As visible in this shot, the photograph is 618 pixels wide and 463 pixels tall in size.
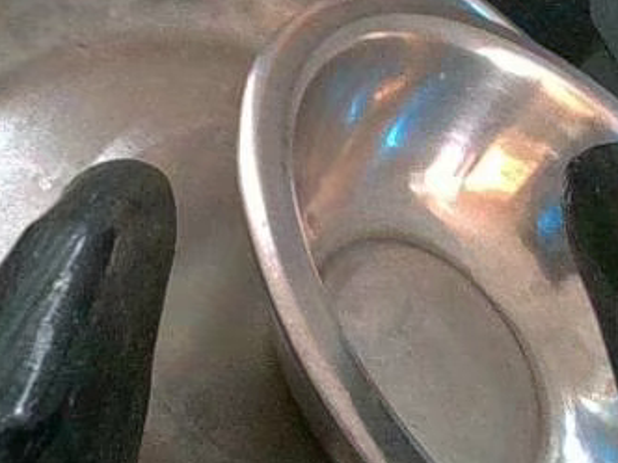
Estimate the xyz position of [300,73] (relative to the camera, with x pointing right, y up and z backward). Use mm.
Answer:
(-2, 29, -134)

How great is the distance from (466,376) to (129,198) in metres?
0.102

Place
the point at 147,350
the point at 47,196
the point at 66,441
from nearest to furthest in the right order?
the point at 66,441 < the point at 147,350 < the point at 47,196

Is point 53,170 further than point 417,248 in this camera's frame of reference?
No

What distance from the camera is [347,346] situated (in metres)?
0.099

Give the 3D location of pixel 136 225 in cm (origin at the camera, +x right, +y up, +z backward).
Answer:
(-1.8, 0.1, -7.7)

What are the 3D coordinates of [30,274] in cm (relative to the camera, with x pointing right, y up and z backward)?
(-2.5, -0.4, -6.6)

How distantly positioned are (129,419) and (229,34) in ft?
0.401

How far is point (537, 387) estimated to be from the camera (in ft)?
0.549

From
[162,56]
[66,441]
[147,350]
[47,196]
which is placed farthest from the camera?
[162,56]

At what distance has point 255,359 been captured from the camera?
0.136 metres

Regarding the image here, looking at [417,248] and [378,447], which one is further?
[417,248]

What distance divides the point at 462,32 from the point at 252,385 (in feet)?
0.292

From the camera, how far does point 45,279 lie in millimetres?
65

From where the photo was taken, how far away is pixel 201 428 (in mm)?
123

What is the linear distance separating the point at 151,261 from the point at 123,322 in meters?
0.011

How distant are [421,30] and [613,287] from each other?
8.5 cm

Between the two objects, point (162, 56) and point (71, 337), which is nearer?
point (71, 337)

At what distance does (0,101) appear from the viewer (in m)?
0.134

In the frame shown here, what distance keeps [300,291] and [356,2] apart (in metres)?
0.081

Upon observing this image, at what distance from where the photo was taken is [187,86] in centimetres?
16.8

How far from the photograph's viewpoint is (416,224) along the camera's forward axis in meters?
0.173

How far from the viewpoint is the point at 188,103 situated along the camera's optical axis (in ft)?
0.546
